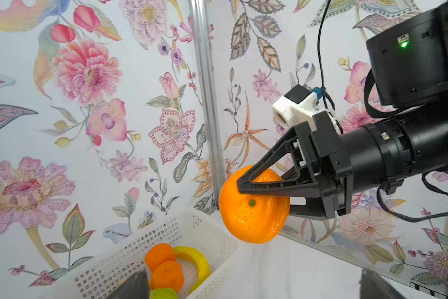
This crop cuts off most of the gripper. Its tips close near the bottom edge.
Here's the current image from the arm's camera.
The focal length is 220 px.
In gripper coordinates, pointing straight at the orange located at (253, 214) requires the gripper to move down.
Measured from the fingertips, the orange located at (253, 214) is 11.3 centimeters away.
